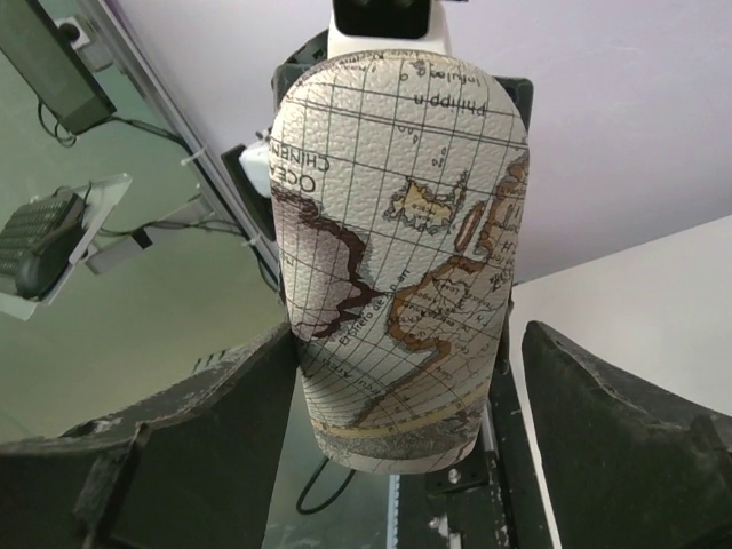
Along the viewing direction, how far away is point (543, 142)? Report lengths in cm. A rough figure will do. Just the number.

72

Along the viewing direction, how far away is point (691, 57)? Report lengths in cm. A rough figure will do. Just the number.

63

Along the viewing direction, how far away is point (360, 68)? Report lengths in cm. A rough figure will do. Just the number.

10

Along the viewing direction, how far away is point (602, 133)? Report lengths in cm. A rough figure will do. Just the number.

70

